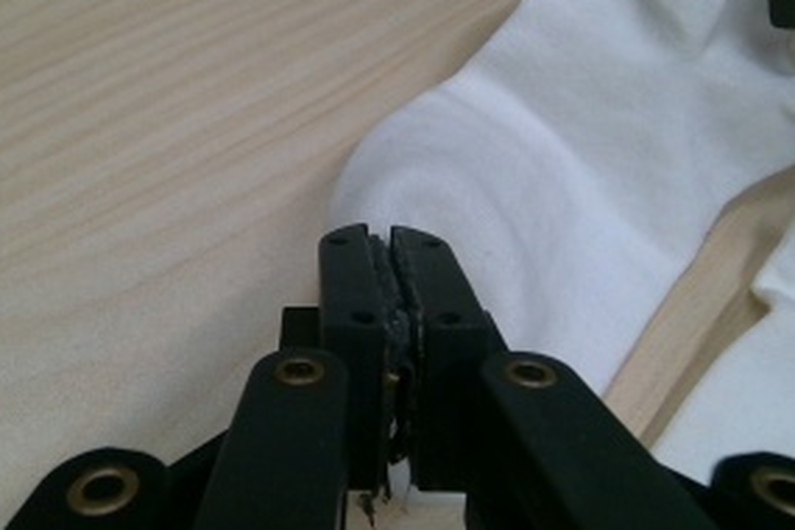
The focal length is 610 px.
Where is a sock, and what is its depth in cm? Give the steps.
Position in the image: (631, 101)
Edge pixels: (508, 20), (721, 209)
Apparent size = sqrt((721 - 508)**2 + (209 - 20)**2) = 285 px
Physical size ~ 7.9 cm
Depth = focal length * physical size / apparent size = 610 * 7.9 / 285 = 16.9 cm
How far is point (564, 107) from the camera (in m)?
0.165
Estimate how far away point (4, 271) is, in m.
0.130
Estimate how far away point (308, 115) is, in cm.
16.7
